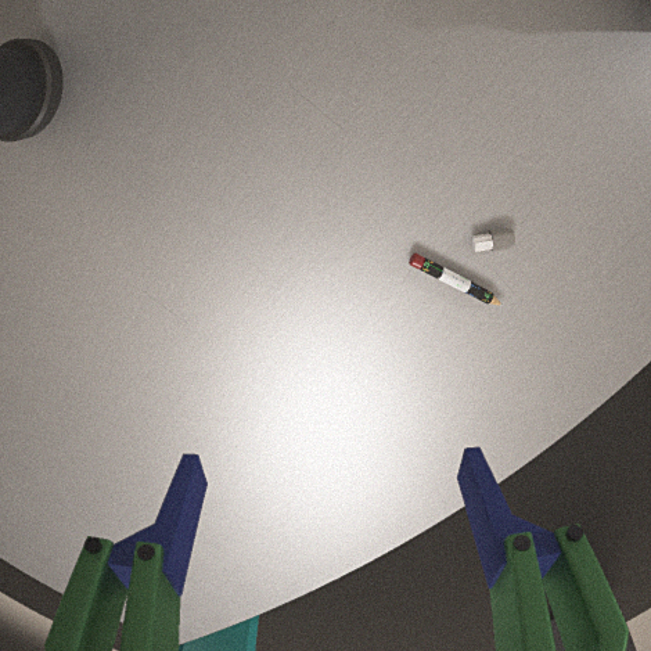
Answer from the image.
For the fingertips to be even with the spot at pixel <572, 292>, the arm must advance 236 mm.
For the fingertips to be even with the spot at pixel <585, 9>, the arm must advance 237 mm.
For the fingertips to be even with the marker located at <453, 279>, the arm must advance 228 mm.
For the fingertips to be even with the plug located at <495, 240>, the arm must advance 227 mm.
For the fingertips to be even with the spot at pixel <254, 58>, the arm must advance 243 mm.
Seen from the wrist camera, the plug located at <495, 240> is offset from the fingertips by 134 mm to the right.
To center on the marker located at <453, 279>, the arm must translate right.
